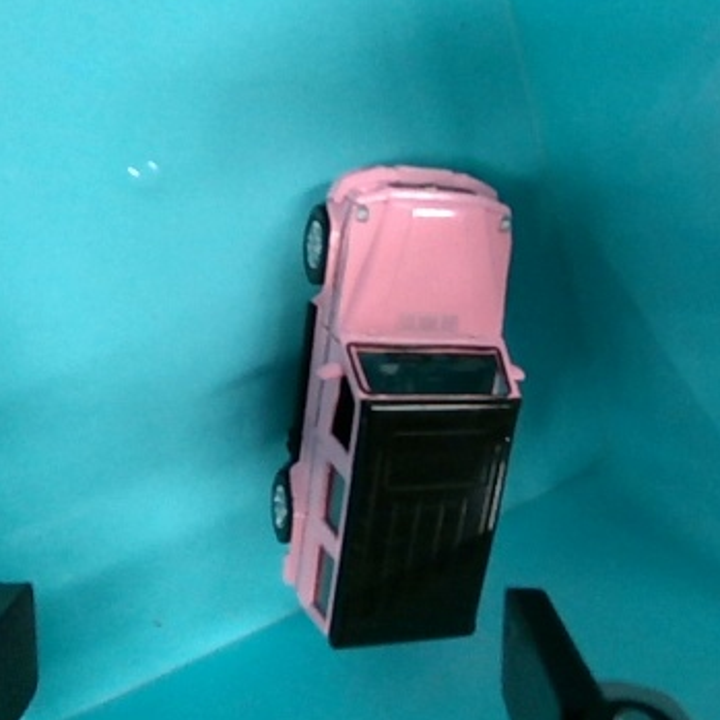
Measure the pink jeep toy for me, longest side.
128 mm
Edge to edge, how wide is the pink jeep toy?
60 mm
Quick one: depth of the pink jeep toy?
197 mm
